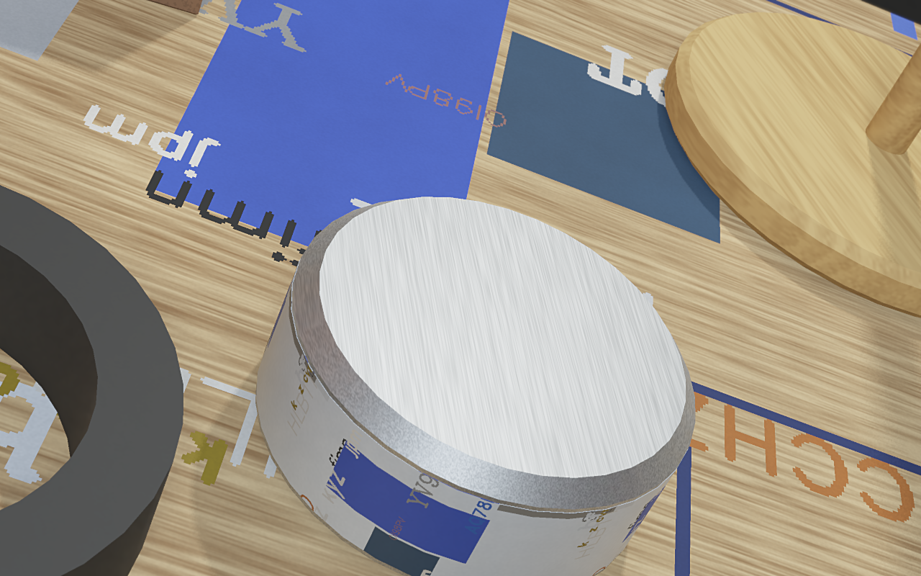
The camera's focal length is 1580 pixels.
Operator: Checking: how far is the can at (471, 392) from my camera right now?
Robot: 11.5 in or so.
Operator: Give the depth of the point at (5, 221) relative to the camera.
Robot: I'd estimate 11.7 in.
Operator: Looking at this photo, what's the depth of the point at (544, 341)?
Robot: Maybe 12.2 in.
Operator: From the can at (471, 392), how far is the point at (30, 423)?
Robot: 3.3 in or so.
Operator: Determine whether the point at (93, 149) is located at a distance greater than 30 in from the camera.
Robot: No.
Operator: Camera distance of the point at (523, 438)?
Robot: Close to 11.3 in.
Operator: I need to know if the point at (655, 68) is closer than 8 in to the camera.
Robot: No.
